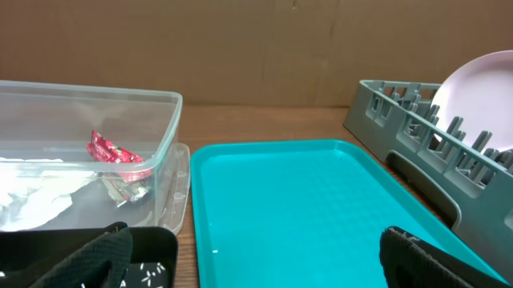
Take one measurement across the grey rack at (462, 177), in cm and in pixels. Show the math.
Physical size ≈ 13.3 cm
Edges: (424, 193), (485, 131)
Apparent size = √((485 − 424)² + (193 − 131)²) = 87 px
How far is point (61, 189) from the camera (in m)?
0.235
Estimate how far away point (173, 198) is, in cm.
32.4
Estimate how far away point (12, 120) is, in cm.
35.5
